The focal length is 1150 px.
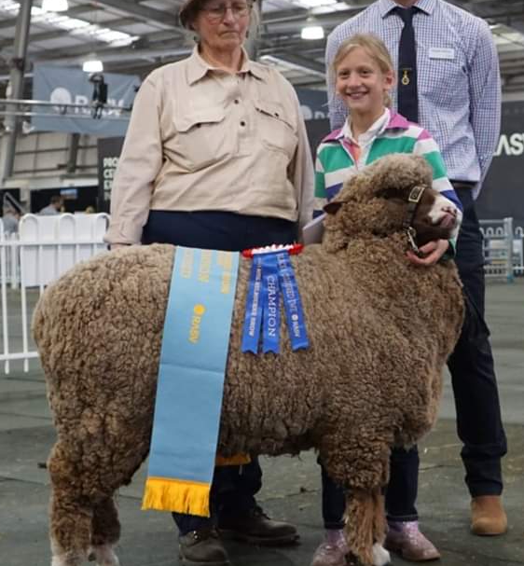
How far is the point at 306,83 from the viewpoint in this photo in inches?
1643

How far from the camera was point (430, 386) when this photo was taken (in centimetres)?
349

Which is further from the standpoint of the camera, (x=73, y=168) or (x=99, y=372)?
(x=73, y=168)

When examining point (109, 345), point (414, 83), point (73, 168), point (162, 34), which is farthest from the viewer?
point (73, 168)

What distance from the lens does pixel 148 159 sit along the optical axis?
3.76m

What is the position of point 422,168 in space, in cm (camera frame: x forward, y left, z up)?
(347, -49, 35)

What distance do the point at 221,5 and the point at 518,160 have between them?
19267mm

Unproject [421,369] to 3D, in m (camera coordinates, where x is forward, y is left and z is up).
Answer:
(3.46, -0.48, -0.26)

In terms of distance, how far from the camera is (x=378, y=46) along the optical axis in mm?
3683

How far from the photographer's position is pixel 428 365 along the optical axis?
3.49m

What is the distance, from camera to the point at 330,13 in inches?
1230

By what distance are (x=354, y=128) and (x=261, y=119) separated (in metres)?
0.32

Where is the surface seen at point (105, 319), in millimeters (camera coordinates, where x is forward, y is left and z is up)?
(3271, 442, -103)

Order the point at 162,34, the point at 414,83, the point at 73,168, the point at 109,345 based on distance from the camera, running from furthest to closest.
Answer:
the point at 73,168 > the point at 162,34 > the point at 414,83 > the point at 109,345

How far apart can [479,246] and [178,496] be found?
1432 millimetres

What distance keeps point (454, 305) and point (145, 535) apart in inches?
56.2

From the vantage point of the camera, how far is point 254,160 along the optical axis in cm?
378

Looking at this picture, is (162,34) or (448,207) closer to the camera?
(448,207)

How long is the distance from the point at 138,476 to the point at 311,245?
76.5 inches

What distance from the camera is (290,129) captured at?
12.8 ft

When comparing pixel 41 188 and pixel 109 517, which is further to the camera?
pixel 41 188

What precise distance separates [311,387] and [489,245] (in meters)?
19.8

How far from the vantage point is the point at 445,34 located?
3.97 metres
